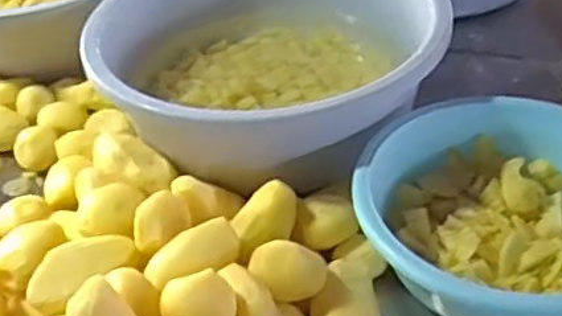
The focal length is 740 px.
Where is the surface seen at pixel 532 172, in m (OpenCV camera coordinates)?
(0.263, 0.015, 0.797)

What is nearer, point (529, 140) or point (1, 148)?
point (529, 140)

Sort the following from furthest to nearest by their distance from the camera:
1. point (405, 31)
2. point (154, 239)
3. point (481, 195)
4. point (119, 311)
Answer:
point (405, 31)
point (481, 195)
point (154, 239)
point (119, 311)

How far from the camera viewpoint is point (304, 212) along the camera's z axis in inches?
28.87

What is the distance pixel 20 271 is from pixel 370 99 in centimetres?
38.3

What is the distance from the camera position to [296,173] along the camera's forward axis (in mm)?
792

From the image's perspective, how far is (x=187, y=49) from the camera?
1037 millimetres

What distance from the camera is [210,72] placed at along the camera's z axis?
3.179 feet

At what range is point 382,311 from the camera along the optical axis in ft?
2.312

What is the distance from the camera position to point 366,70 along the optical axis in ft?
3.162

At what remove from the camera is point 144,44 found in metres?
0.990

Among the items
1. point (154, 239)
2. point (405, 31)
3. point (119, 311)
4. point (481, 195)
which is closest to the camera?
point (119, 311)

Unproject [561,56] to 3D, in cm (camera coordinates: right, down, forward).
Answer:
(38.9, -14.2, 105.2)

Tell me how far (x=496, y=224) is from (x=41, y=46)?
63.0 centimetres

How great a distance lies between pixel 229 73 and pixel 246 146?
209 millimetres

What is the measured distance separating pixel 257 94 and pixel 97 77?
21.6cm

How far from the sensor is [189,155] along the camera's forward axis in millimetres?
791

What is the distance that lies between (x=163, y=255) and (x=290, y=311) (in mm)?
123

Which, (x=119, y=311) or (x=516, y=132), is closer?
(x=119, y=311)

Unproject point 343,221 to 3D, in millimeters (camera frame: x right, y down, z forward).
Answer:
(60, 61, 729)

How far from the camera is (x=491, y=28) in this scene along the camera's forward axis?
3.650 ft

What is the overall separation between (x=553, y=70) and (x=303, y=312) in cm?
56.3

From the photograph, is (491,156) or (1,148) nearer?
(491,156)
